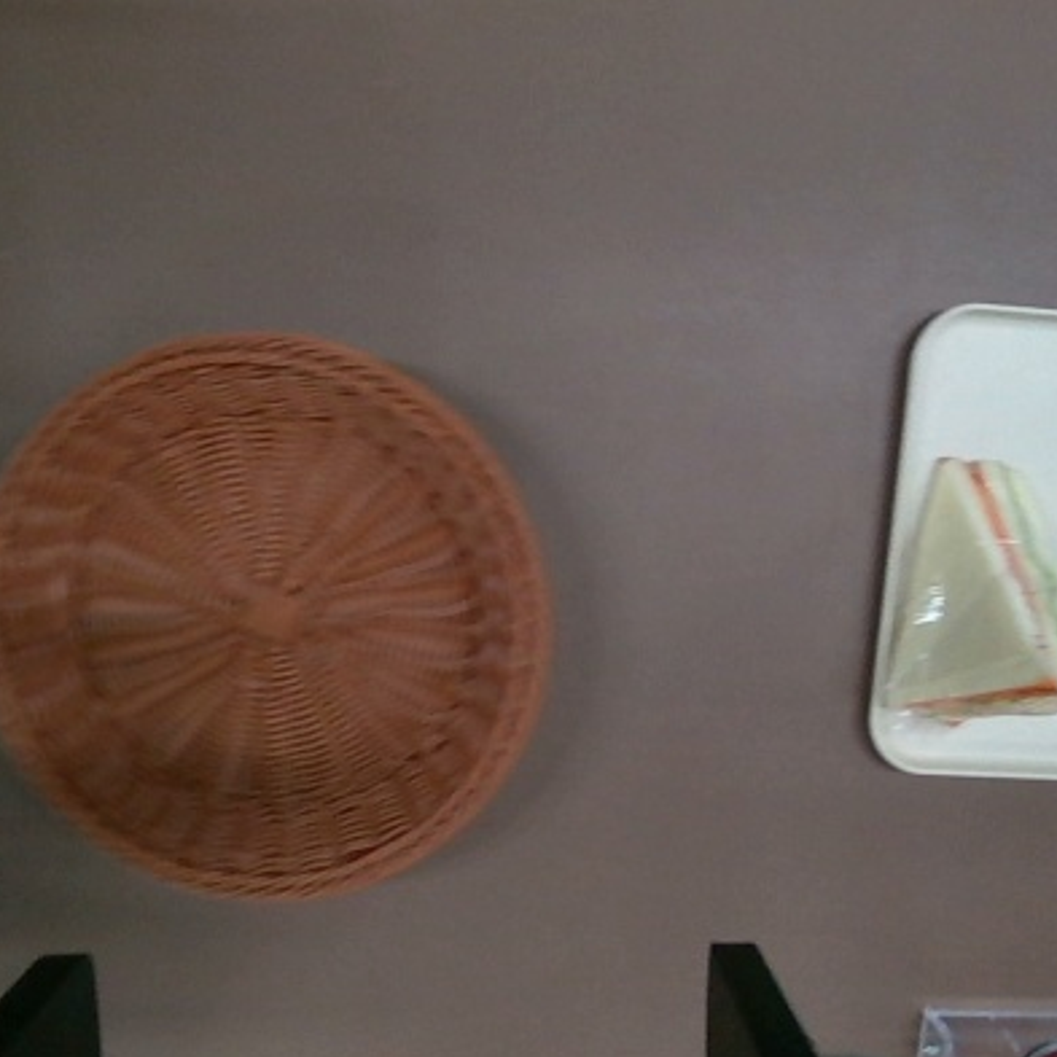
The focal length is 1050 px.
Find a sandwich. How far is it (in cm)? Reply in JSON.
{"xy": [985, 628], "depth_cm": 59.4}
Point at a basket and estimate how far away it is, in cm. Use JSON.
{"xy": [262, 614], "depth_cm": 57.4}
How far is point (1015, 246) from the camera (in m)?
0.571
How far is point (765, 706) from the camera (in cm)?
60.8
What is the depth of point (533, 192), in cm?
55.7
